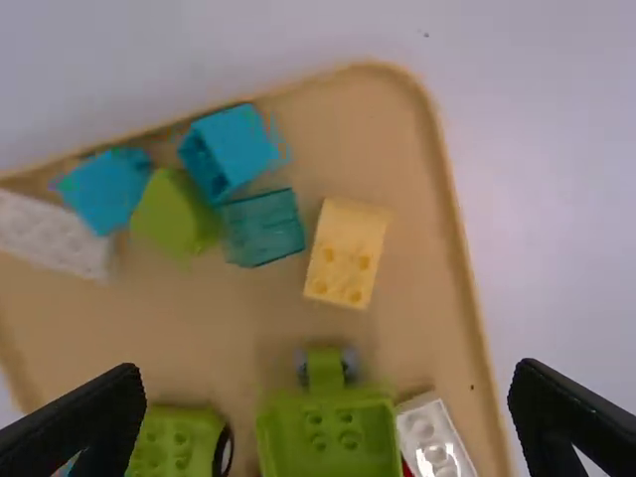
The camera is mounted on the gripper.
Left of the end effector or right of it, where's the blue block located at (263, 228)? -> Left.
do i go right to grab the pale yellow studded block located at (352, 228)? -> Yes.
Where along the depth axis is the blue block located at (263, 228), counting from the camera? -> 18.9 centimetres.
